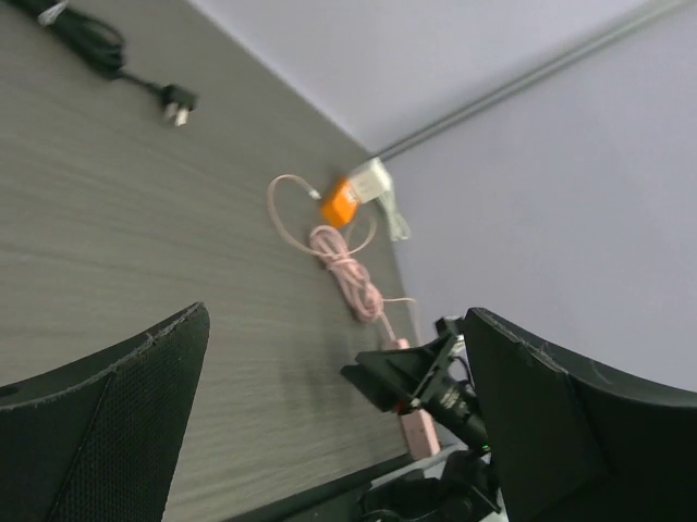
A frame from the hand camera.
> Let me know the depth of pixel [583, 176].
85.7cm.
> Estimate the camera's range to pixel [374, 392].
57.9cm.
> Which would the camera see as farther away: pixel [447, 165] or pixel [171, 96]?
Pixel [447, 165].
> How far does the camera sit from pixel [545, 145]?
91.3cm.
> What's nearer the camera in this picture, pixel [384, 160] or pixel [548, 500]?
Pixel [548, 500].
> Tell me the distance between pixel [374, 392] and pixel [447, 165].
64.4cm.
